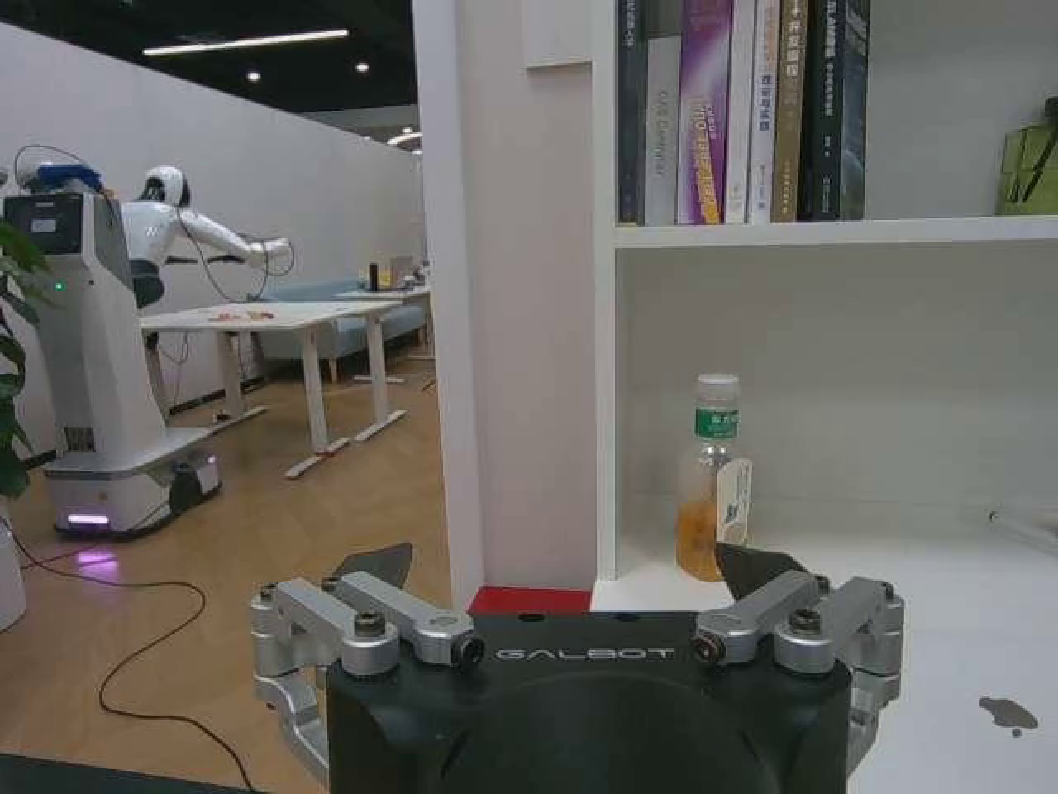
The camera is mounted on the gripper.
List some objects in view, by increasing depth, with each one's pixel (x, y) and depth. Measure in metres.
- brown book: [794, 30], 0.525 m
- black book: [835, 100], 0.547 m
- purple book: [706, 23], 0.558 m
- white book: [741, 75], 0.558 m
- white book: [759, 149], 0.562 m
- white table: [982, 602], 0.587 m
- black book: [625, 136], 0.588 m
- white book: [662, 131], 0.595 m
- plastic bottle: [716, 429], 0.606 m
- white table: [225, 321], 3.131 m
- white table: [415, 296], 4.600 m
- blue sofa: [344, 338], 5.151 m

